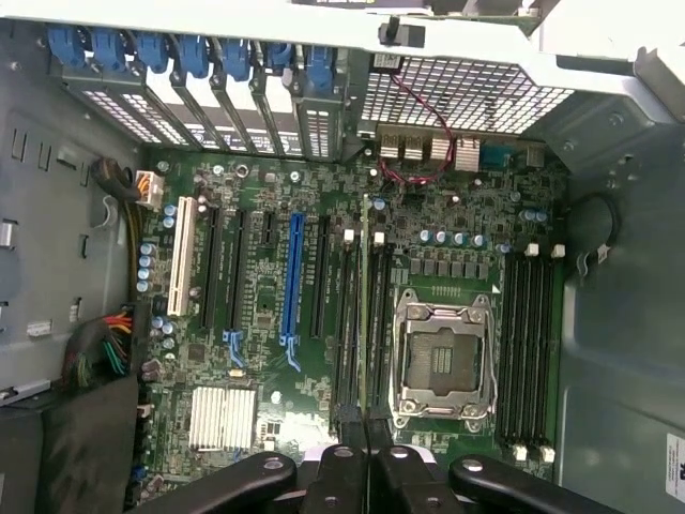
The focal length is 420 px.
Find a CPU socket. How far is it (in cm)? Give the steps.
Position in the image: (443, 366)
Opposite edges: (440, 304), (444, 417)
Apparent size = √((444 - 440)² + (417 - 304)²) = 113 px
Physical size ≈ 8.4 cm
Depth = focal length × physical size / apparent size = 420 × 8.4 / 113 = 31.2 cm
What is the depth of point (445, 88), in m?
0.233
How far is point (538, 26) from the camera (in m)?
0.274
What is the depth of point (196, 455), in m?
0.307
